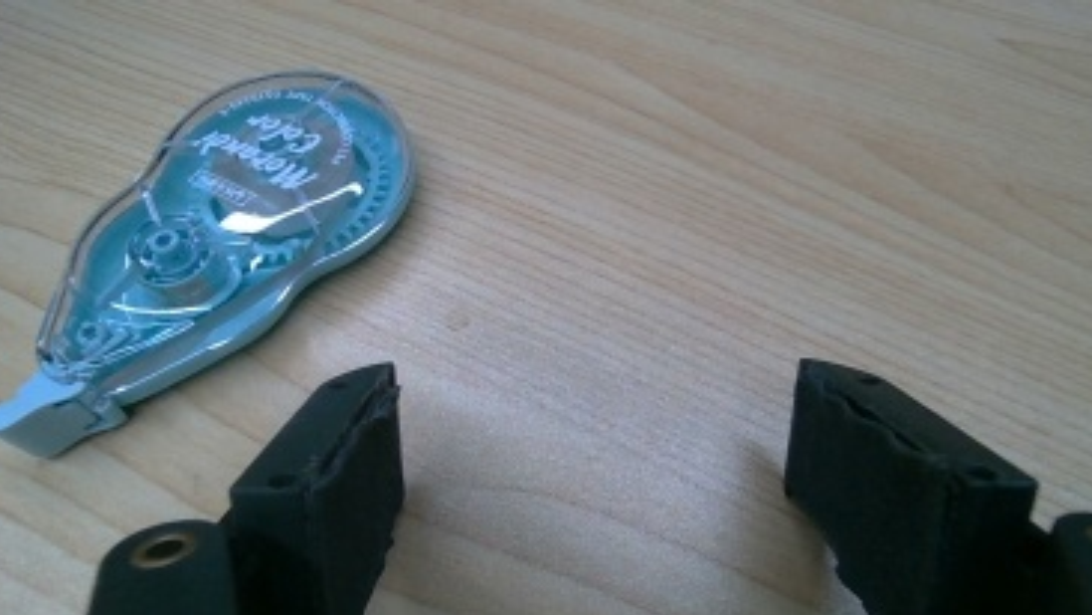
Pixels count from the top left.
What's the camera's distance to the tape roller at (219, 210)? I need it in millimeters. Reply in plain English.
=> The depth of the tape roller at (219, 210) is 124mm.
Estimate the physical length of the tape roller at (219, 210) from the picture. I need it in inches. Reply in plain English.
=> Physically, the tape roller at (219, 210) is about 3.4in in length.
